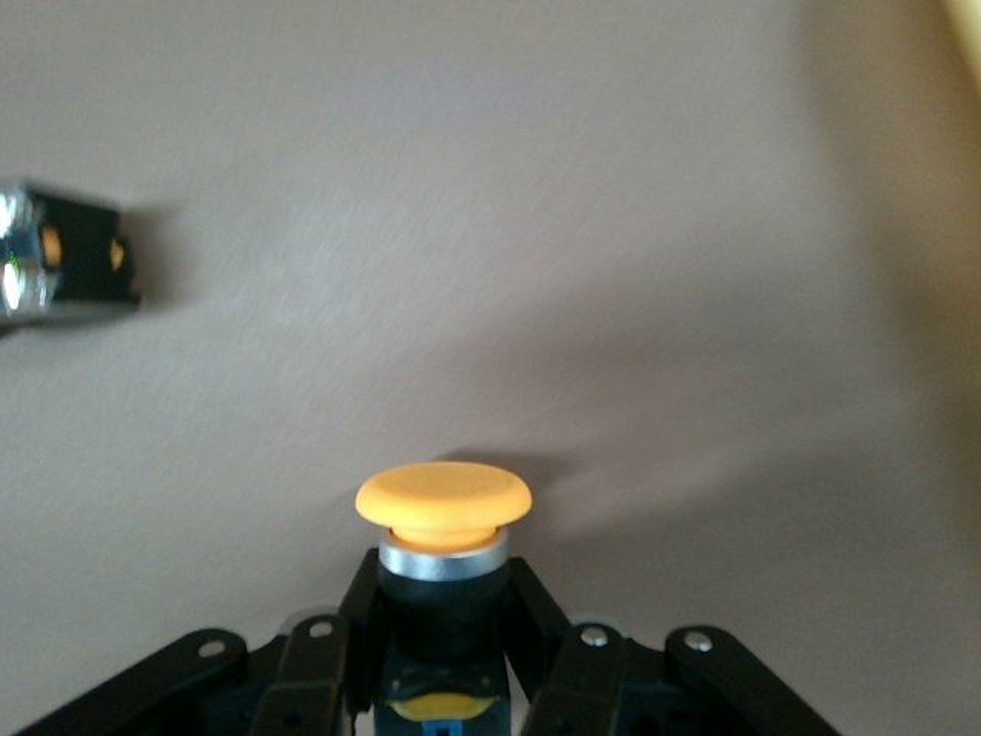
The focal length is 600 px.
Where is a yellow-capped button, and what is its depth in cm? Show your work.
Position in the image: (440, 506)
Opposite edges: (356, 507), (529, 507)
Size in the image = 529 - 356 = 173 px
True size ≈ 3.9 cm
Distance = focal length × true size / size in the image = 600 × 3.9 / 173 = 13.5 cm
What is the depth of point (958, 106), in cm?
14.5
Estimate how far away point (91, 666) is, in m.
0.187
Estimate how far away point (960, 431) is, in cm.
15.6
